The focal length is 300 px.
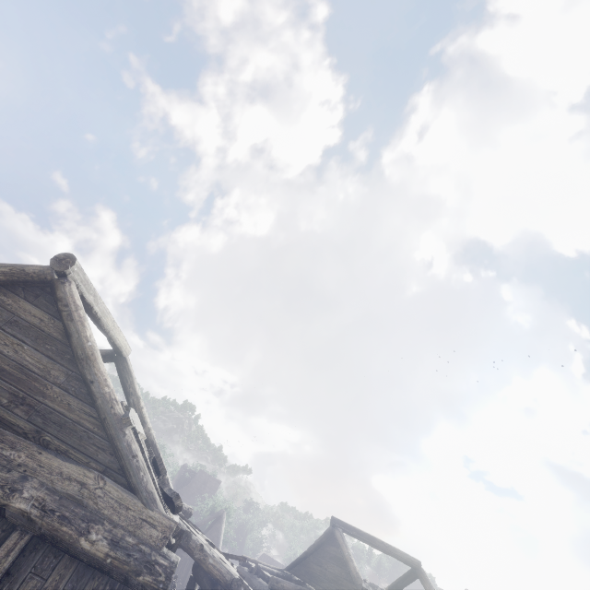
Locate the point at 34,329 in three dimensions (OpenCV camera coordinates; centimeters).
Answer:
(-475, 63, 538)

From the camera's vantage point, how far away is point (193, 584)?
36.3 ft

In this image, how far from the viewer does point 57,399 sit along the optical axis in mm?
5004

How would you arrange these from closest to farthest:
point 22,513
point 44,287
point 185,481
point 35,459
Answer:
1. point 22,513
2. point 35,459
3. point 44,287
4. point 185,481

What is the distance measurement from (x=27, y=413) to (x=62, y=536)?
196cm

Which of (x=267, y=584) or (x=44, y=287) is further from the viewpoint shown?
(x=267, y=584)

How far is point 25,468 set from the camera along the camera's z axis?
14.3 ft

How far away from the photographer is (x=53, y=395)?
501cm

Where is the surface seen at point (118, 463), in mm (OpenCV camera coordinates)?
(-2908, 2771, 4859)

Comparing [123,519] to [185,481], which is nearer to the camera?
[123,519]

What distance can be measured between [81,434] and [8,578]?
1.72m

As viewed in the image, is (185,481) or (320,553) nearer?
(320,553)

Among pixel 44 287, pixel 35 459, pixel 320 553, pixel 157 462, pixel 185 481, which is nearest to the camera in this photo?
pixel 35 459

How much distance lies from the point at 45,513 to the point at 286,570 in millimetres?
17010

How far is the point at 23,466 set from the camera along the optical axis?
4383 mm

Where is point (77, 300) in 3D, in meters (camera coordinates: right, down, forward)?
(-4.23, 0.12, 5.74)

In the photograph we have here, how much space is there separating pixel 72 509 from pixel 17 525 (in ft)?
1.98

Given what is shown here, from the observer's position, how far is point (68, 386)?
5137 millimetres

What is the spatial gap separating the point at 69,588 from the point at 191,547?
543 centimetres

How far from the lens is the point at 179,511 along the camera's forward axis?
18.5ft

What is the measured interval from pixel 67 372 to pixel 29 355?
0.70 m

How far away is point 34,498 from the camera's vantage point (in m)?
4.14

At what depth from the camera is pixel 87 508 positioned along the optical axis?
4.36m
